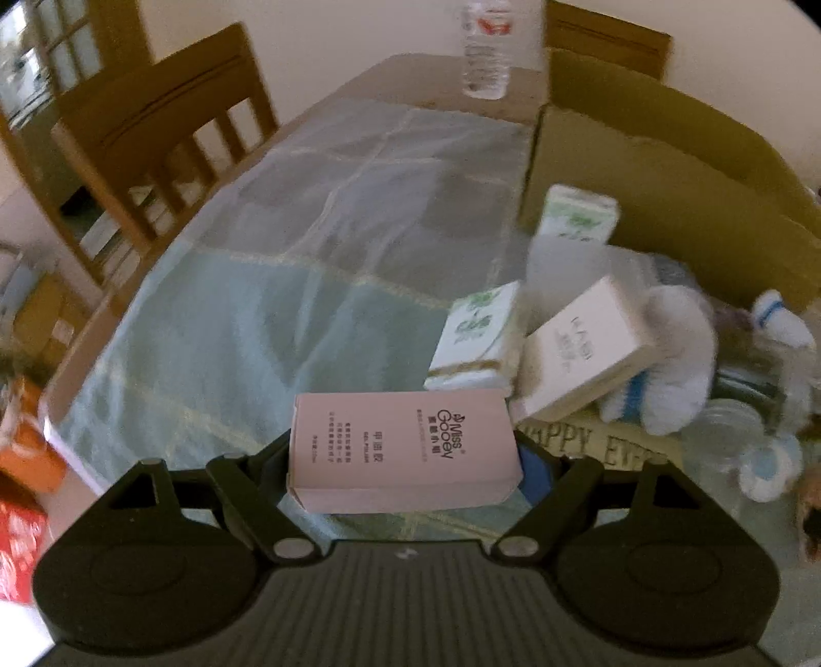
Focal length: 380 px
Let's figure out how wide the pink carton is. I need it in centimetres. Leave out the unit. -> 4.1
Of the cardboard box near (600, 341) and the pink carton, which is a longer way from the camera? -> cardboard box
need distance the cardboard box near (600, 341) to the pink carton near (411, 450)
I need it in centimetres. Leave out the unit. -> 9.2
